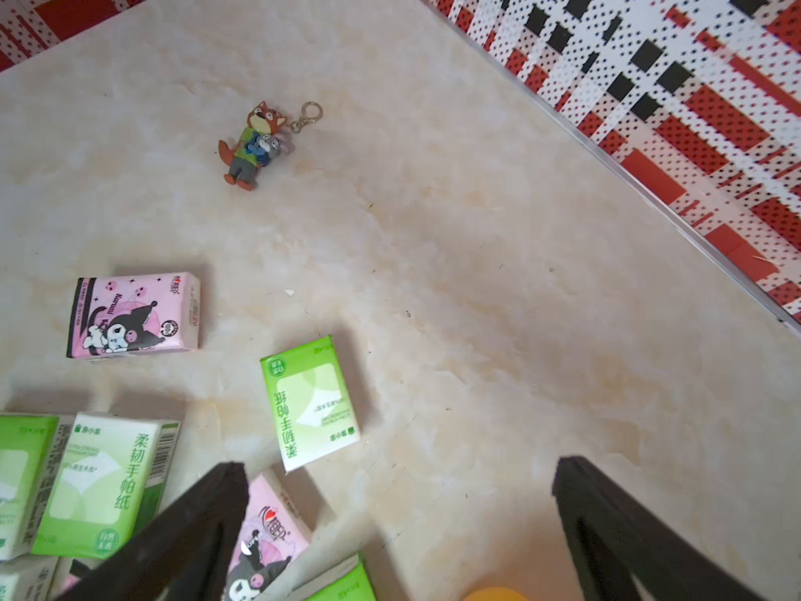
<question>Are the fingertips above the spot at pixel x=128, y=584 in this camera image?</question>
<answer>Yes.</answer>
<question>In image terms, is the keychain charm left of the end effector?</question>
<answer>yes</answer>
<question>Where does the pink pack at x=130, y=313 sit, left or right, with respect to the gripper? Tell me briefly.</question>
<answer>Confirmed: left.</answer>
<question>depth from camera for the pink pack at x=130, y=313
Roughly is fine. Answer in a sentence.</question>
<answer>I'd estimate 0.23 meters.</answer>
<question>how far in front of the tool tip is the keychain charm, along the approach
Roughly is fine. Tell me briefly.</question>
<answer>0.25 meters ahead.</answer>
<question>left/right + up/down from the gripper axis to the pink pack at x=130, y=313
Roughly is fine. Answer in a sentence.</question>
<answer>You'd move 0.19 meters left and 0.03 meters down.</answer>
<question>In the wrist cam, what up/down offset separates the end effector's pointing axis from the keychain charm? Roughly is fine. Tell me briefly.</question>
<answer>0.07 meters up in the tool frame.</answer>
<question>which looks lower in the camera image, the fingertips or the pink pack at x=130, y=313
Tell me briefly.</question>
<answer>The fingertips are lower in the camera image.</answer>
